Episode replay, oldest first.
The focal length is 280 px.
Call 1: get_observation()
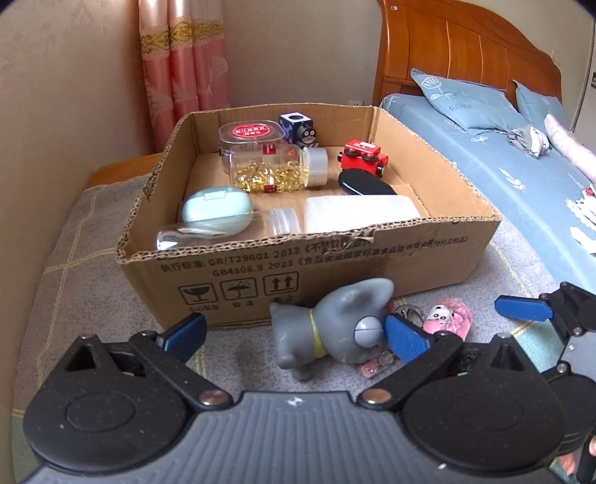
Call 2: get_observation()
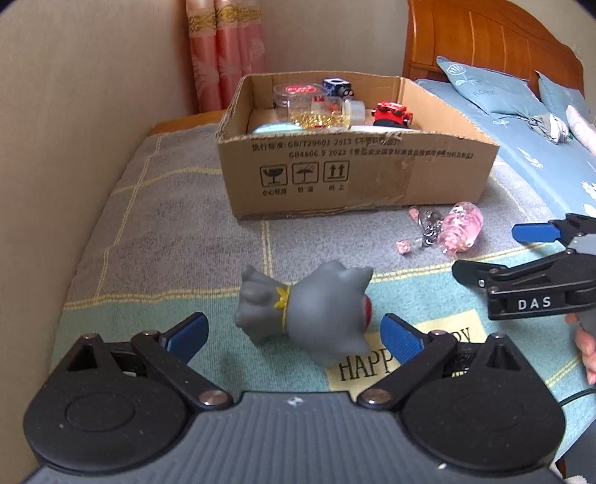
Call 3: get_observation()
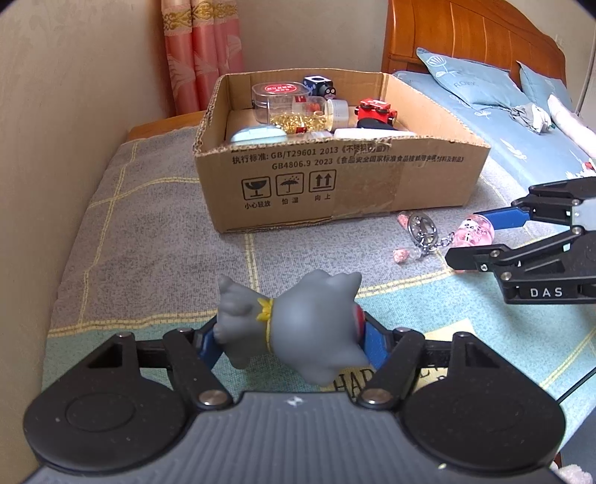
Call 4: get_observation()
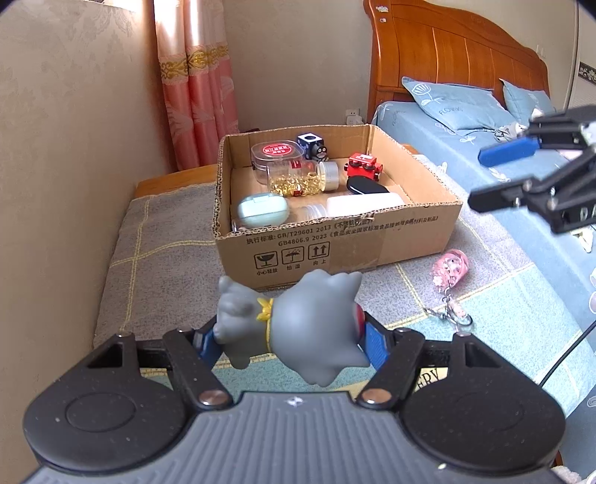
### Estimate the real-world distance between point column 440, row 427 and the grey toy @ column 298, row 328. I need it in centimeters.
approx. 7.5cm

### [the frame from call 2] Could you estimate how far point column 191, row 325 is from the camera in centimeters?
approx. 11.7cm

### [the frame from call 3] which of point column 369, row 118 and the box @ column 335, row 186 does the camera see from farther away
point column 369, row 118

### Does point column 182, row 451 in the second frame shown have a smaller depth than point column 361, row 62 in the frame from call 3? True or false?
true

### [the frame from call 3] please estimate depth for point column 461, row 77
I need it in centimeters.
approx. 88.1cm

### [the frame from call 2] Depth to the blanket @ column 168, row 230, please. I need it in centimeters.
approx. 23.0cm

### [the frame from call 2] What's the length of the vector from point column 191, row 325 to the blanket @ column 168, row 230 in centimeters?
approx. 14.1cm

